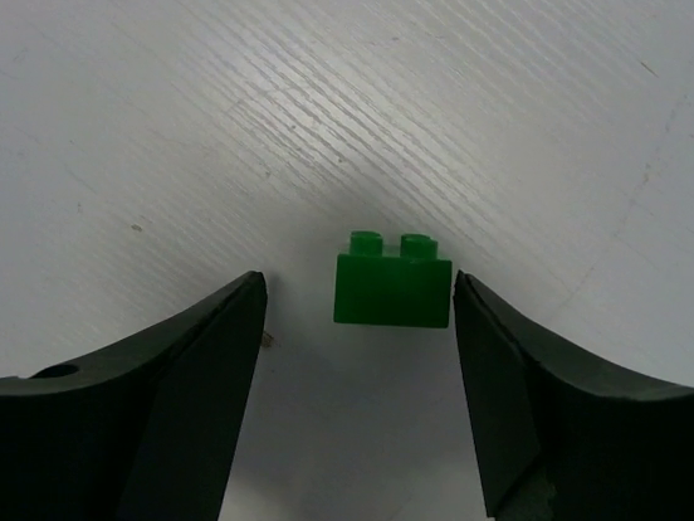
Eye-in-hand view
What distance is the green lego from the camera at?
1: 23.5 cm
2: 7.8 cm
3: 4.5 cm
4: 13.5 cm
-> 4: 13.5 cm
